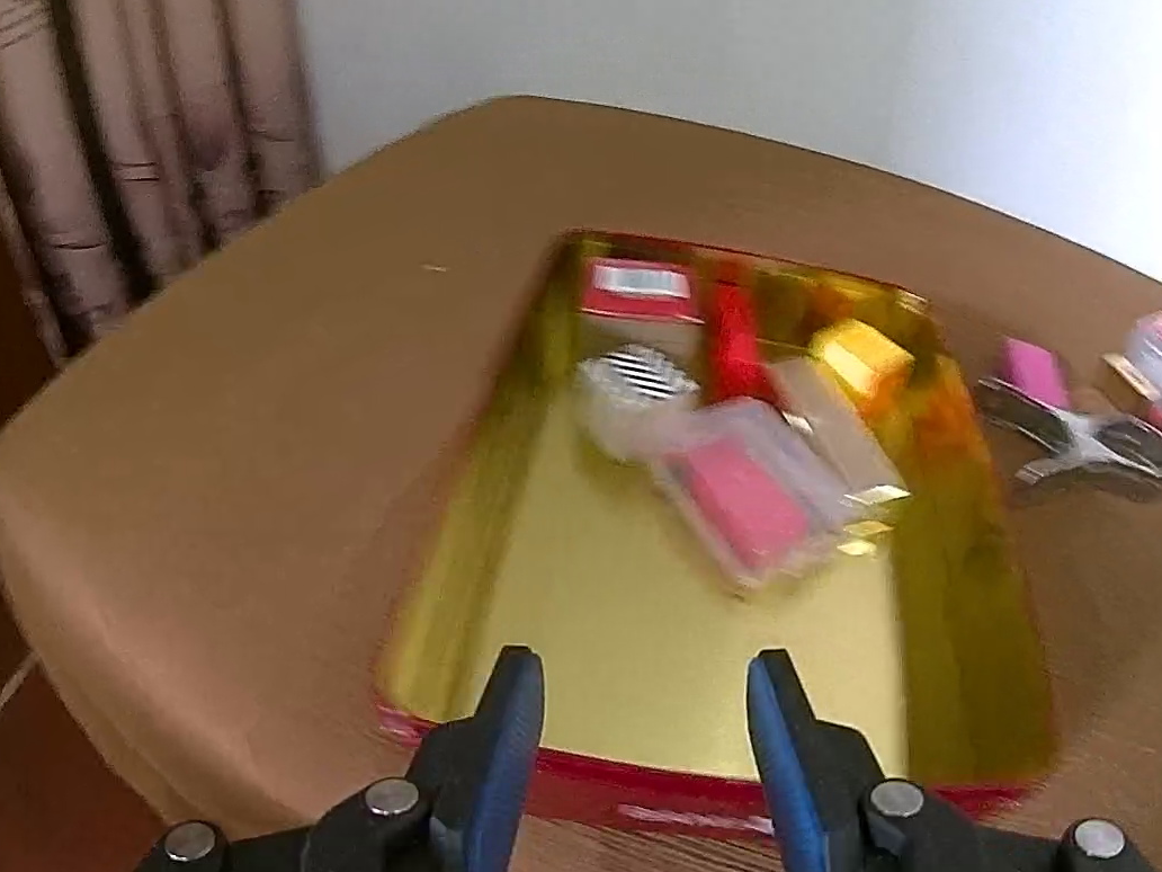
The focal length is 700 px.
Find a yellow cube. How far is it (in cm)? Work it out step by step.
Pixel: (864, 362)
Endpoints: (831, 326), (892, 393)
Span in pixels = sqrt((892 - 831)**2 + (393 - 326)**2) = 91 px
Real span ~ 4.2 cm
Distance from the camera = focal length * real span / span in pixels = 700 * 4.2 / 91 = 32.3 cm
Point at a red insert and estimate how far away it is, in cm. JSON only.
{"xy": [745, 497], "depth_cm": 25.0}
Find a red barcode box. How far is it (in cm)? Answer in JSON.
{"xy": [638, 288], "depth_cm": 28.2}
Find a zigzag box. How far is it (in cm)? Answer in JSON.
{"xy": [638, 379], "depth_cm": 26.2}
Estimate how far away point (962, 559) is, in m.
0.24
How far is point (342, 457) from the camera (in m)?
0.28
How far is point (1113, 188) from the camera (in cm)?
46.5
